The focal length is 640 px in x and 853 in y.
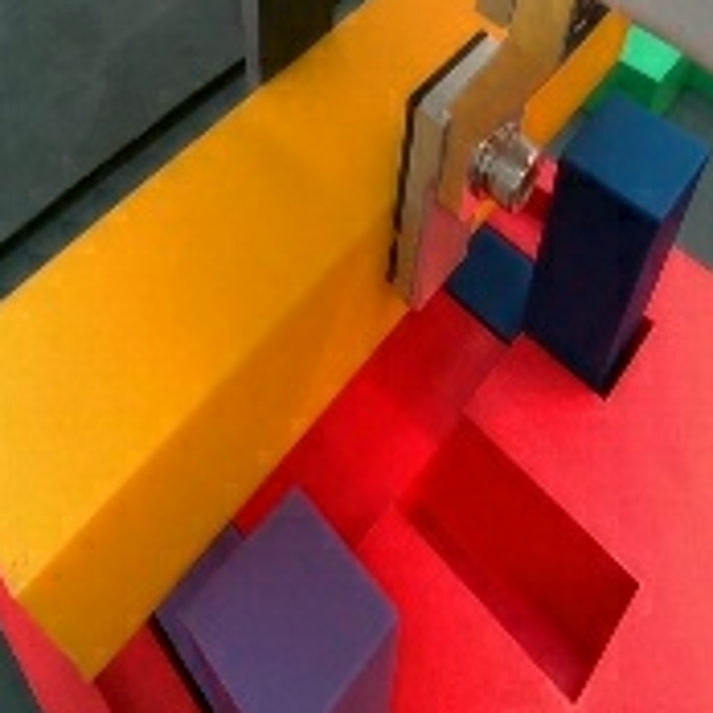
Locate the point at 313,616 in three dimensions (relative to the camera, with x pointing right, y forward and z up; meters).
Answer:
(-0.008, 0.122, -0.037)

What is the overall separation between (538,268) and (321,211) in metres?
0.108

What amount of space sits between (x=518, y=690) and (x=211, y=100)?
29.9 centimetres

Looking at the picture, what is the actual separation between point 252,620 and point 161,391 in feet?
0.136

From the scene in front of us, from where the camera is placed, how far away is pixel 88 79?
33.0 centimetres

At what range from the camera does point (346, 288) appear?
122mm

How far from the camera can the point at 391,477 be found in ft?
0.686

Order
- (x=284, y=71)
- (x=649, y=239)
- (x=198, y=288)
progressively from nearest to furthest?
(x=198, y=288)
(x=284, y=71)
(x=649, y=239)

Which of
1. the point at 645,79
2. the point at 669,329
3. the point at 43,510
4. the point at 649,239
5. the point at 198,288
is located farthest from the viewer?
the point at 645,79

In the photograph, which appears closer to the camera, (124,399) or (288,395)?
(124,399)

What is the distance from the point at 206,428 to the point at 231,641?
0.114 ft

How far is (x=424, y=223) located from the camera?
0.389ft

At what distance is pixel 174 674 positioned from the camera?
0.180m

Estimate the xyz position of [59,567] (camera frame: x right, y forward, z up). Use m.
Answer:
(-0.041, 0.087, -0.022)

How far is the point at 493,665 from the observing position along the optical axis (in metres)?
0.173

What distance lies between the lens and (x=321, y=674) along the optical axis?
11.7 cm

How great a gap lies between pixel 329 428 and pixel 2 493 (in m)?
0.135

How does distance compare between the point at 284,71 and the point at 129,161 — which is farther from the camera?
the point at 129,161

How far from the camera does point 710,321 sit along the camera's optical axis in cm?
22.8

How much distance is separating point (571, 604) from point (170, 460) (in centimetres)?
15.5

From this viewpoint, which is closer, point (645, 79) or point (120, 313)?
point (120, 313)

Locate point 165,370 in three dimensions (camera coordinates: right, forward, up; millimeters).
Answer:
(-30, 100, -2)

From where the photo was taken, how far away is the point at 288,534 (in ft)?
0.423
